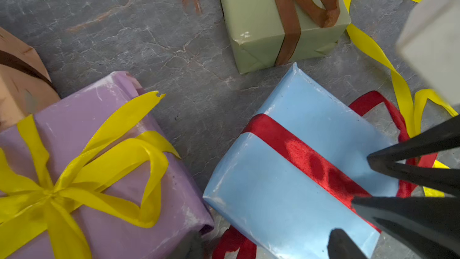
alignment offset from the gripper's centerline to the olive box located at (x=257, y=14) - Left by 0.3 cm, then up by 8.8 cm.
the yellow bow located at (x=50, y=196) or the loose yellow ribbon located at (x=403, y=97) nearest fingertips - The yellow bow.
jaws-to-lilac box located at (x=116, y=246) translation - Left by 9.2 cm, then down by 3.6 cm, then forward by 2.3 cm.
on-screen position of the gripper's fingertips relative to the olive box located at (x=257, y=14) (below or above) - Below.
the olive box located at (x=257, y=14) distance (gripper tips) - 19.7 cm.
